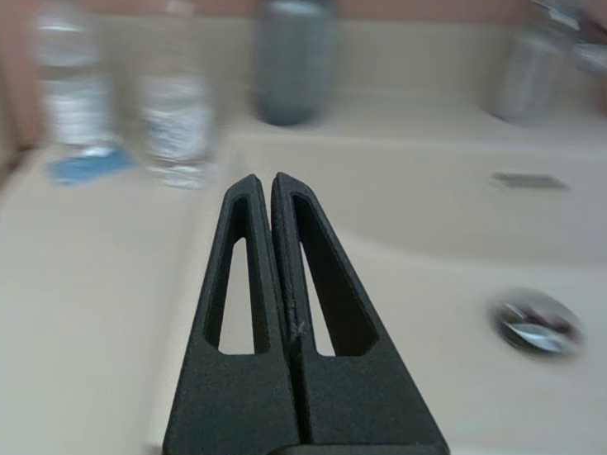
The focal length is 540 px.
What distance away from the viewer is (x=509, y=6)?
0.56m

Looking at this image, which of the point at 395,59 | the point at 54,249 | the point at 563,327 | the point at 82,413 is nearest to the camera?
the point at 82,413

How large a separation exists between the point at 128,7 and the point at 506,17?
390 millimetres

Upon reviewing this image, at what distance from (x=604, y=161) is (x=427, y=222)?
6.49 inches

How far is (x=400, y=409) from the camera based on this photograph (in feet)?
0.26

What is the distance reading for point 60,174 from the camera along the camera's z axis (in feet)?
1.71

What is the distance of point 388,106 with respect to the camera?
574 millimetres

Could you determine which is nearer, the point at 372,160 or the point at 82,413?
the point at 82,413

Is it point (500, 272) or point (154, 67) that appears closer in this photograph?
point (154, 67)

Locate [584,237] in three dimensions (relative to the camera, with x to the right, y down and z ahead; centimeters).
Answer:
(26.7, 0.9, 56.1)

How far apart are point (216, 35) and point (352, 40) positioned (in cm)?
14.2

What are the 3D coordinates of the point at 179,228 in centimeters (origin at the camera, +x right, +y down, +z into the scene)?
(-11.3, 0.1, 47.6)

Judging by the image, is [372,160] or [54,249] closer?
[54,249]

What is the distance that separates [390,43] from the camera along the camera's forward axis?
1.872 feet

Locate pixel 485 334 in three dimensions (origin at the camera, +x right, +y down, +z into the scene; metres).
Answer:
(0.157, 0.095, 0.503)

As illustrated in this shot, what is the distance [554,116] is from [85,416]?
0.52 metres

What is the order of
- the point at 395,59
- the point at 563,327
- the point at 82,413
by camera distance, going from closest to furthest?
the point at 82,413 < the point at 563,327 < the point at 395,59

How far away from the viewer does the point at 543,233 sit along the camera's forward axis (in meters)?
0.56

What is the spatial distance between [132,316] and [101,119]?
24.1 centimetres

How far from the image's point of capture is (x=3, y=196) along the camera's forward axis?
1.596 feet

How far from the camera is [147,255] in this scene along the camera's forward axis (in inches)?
17.54

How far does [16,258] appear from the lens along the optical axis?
42.5 cm

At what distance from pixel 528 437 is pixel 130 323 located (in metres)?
0.31
